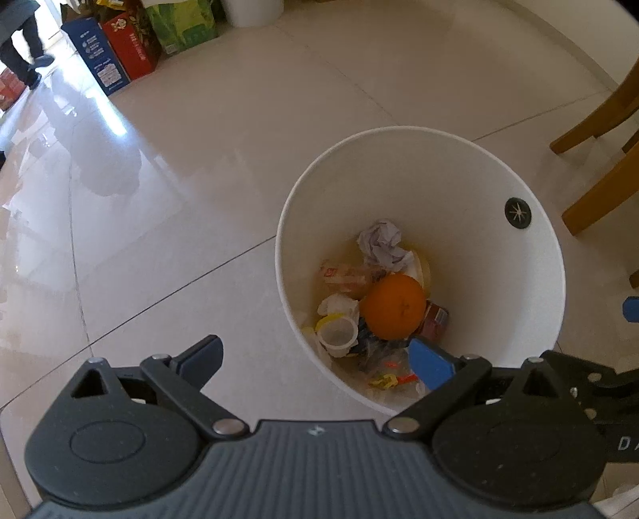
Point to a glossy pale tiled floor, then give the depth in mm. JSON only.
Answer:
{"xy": [224, 168], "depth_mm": 608}

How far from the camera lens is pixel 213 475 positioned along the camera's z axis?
0.143ft

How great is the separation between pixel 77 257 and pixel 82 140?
0.392 m

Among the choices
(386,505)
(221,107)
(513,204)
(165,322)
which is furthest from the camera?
(221,107)

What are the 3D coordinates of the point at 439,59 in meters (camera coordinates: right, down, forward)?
(0.401, -0.697, 0.757)

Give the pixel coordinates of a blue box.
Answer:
(98, 60)

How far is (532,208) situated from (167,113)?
823mm

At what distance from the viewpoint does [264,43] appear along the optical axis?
734 mm

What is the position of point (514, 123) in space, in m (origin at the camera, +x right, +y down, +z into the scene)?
(0.616, -0.453, 0.708)

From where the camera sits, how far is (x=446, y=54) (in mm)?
771

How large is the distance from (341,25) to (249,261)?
88.9 cm

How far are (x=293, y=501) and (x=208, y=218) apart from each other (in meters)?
0.599

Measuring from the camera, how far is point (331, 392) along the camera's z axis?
469mm

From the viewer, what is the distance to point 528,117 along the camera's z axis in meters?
0.725

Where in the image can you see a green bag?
[184,24]

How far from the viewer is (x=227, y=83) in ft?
2.226

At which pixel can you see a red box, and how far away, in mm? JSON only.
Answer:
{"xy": [133, 50], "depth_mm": 594}

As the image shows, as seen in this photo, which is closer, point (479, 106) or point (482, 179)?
point (482, 179)

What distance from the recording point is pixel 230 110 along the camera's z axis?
65.1 cm

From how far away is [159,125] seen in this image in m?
0.633

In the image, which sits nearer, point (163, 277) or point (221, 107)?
point (163, 277)
